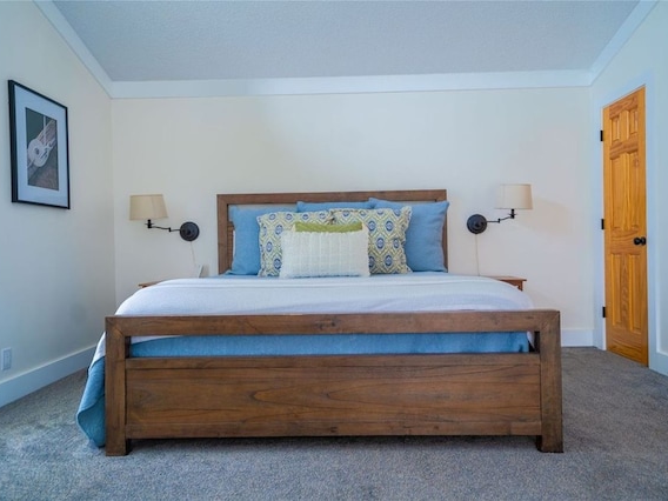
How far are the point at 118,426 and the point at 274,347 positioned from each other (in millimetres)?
664

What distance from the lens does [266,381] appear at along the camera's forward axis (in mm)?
1716

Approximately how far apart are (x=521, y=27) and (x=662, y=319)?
210cm

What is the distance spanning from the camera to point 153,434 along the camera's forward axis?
173 cm

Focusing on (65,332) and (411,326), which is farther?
(65,332)

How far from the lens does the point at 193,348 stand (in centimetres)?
177

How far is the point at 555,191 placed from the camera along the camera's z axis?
3584mm

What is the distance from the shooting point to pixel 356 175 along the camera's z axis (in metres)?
3.63

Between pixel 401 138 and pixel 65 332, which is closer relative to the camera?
pixel 65 332

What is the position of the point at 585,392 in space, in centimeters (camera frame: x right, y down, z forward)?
(135, 76, 245)

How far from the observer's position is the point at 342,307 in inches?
69.9

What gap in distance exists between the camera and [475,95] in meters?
3.60

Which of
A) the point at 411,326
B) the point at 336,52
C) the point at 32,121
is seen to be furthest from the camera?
the point at 336,52

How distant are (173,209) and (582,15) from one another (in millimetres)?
3252

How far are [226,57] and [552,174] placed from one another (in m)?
2.66

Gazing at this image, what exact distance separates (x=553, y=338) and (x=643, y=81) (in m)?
2.24

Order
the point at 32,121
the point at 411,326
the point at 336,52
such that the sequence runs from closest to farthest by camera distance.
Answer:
the point at 411,326 → the point at 32,121 → the point at 336,52

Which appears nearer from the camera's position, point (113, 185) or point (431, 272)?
point (431, 272)

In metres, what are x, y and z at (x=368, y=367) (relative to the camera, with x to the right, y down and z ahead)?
(0.13, 0.44, 1.71)

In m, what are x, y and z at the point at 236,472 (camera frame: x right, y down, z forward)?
(-0.35, 0.79, 1.63)

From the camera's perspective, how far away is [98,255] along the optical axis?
133 inches

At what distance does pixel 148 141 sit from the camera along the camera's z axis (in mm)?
3645

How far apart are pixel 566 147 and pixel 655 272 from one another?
121cm
